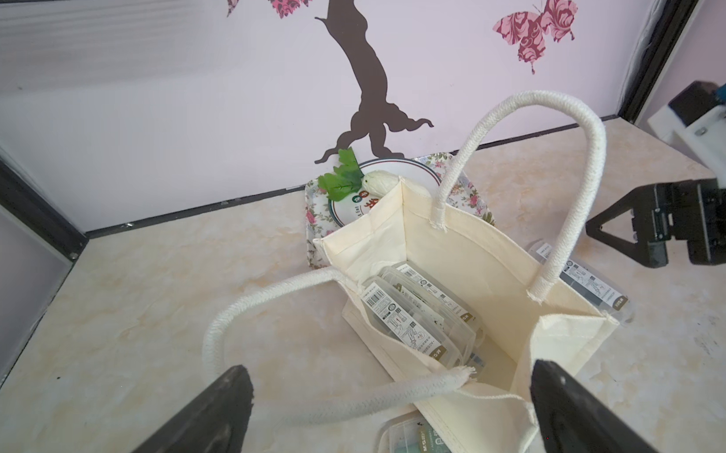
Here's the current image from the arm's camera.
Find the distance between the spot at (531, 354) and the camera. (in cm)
Around 20.4 cm.

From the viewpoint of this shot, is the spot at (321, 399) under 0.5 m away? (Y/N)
Y.

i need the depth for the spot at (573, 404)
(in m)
Roughly 0.072 m from the viewpoint.

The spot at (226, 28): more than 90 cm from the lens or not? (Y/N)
N.

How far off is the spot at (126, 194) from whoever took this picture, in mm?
The spot at (126, 194) sits about 568 mm away.

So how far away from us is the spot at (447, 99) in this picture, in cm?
I'd say 58.2 cm.

